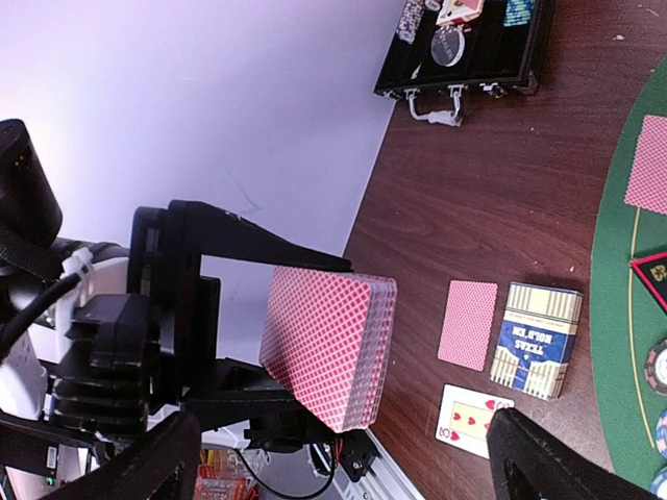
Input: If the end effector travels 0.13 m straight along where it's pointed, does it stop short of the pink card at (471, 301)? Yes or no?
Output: Yes
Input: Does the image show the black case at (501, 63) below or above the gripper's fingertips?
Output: Above
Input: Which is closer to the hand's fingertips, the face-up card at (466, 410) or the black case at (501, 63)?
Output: The face-up card
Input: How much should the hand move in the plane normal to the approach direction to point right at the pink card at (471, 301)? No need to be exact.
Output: 0.14 m right and 0.10 m down
